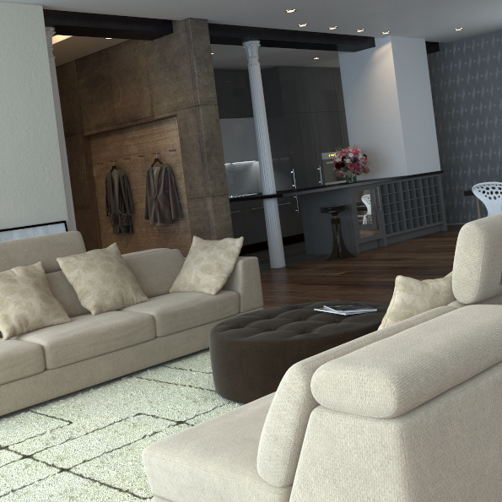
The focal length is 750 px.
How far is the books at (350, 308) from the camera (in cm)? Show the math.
Edges: (316, 310), (377, 308)
True span ≈ 34.0 cm
Span in the image = √((377 − 316)² + (310 − 308)²) = 61 px
Distance from the camera = focal length × true span / span in the image = 750 × 34.0 / 61 = 418.0 cm
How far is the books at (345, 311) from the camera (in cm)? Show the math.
Edges: (314, 309), (377, 311)
True span ≈ 35.2 cm
Span in the image = √((377 − 314)² + (311 − 309)²) = 63 px
Distance from the camera = focal length × true span / span in the image = 750 × 35.2 / 63 = 419.0 cm
